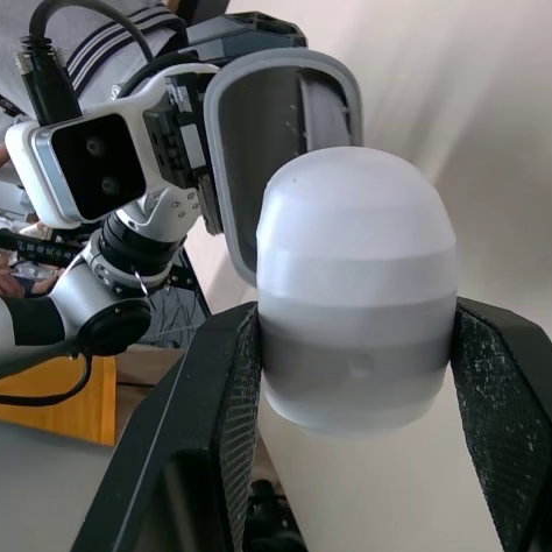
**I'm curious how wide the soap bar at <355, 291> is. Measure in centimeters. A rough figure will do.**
Probably around 4 cm.

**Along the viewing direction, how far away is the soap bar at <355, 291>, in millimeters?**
It's 83 mm away.

